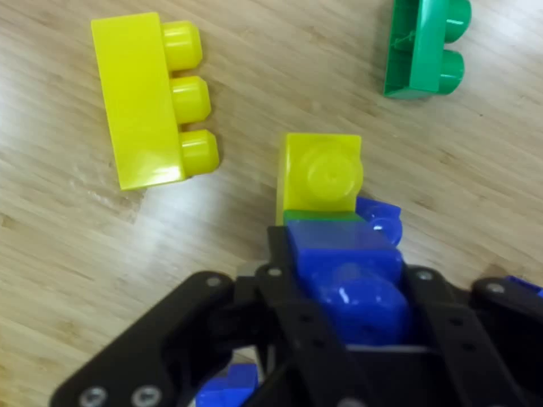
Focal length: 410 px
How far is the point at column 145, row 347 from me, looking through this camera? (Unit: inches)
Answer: around 3.6 in
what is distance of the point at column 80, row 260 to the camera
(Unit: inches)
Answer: around 10.4 in
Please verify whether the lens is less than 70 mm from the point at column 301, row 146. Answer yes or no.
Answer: no
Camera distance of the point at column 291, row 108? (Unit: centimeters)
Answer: around 26.8 cm
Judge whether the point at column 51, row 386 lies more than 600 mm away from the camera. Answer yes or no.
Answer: no
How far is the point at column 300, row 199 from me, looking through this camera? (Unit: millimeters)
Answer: around 178 mm
